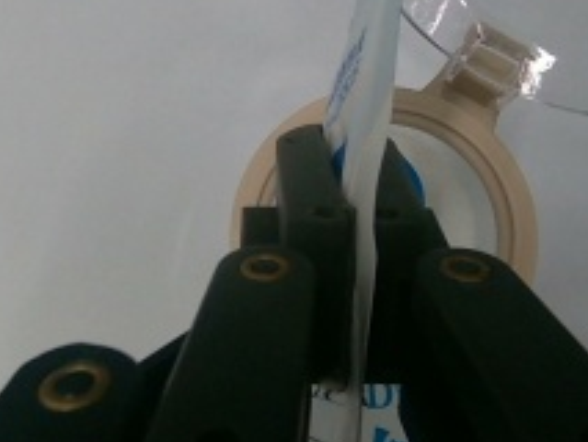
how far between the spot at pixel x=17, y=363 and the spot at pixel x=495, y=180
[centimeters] Close to 21 centimeters.
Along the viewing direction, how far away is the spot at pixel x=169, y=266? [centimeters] It's roughly 25 centimeters from the lens.
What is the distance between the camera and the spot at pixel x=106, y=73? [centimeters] Maybe 26 centimeters.
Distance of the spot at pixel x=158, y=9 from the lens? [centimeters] The spot at pixel x=158, y=9 sits about 26 centimeters away.
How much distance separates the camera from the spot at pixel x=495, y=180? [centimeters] 15 centimeters.
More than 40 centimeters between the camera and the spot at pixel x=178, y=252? no
